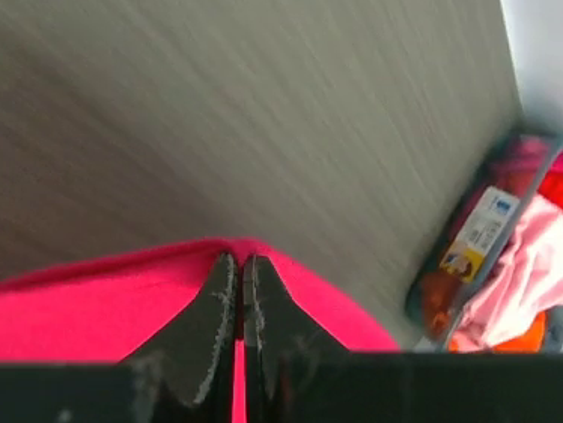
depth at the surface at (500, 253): 75.7cm
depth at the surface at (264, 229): 52.7cm
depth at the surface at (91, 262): 38.5cm
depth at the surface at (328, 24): 47.3cm
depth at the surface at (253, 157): 47.6cm
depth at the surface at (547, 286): 82.6cm
